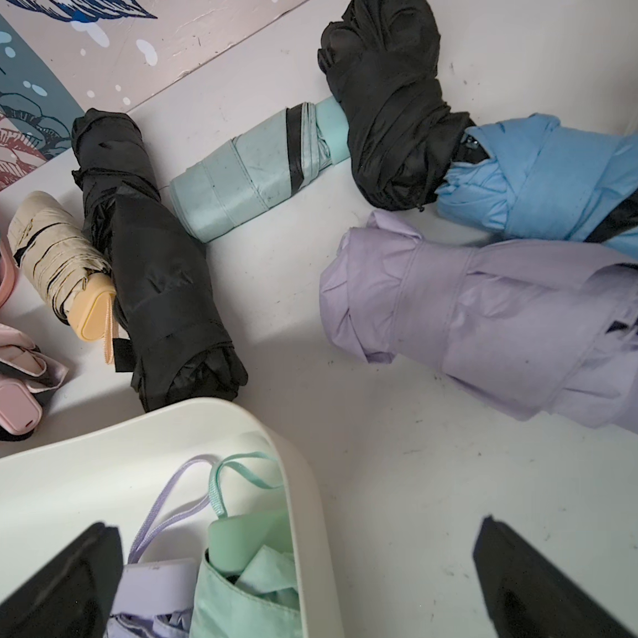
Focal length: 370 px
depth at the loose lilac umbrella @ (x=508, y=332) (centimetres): 17
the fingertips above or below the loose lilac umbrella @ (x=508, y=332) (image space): below
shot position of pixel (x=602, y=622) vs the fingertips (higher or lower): lower
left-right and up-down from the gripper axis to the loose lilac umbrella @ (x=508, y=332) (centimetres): 10 to the right, 1 up
